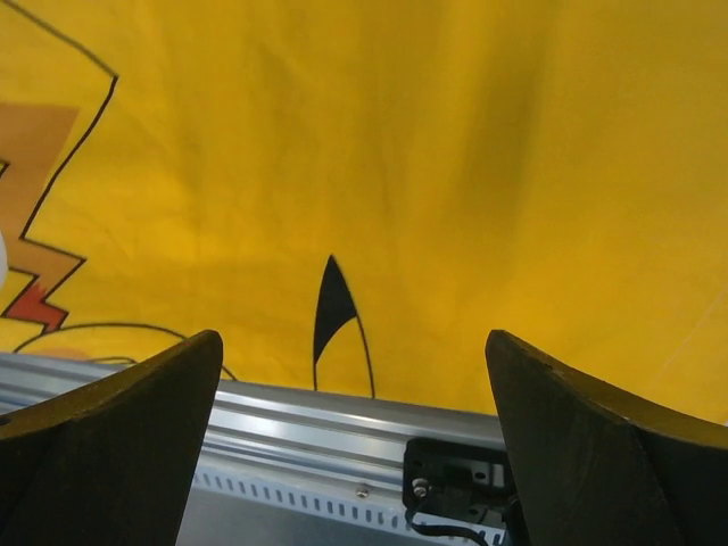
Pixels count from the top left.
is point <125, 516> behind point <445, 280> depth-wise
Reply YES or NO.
NO
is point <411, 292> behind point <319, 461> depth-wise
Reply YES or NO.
NO
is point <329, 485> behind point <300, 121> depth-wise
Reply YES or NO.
YES
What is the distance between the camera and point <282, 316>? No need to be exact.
27 centimeters
